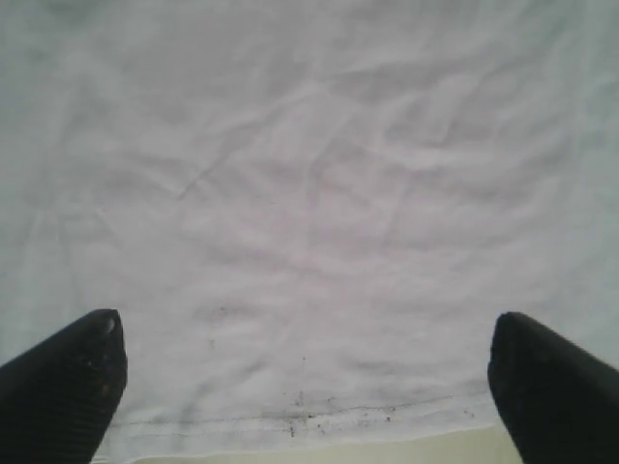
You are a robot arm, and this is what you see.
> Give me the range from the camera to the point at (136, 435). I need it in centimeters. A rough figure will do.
24 centimeters
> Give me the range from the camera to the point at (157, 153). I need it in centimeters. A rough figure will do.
21 centimeters
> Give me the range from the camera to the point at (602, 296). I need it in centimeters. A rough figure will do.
24 centimeters
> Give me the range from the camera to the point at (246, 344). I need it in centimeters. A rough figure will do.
24 centimeters
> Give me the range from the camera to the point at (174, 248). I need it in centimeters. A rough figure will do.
22 centimeters
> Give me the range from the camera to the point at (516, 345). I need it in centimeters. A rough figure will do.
10 centimeters
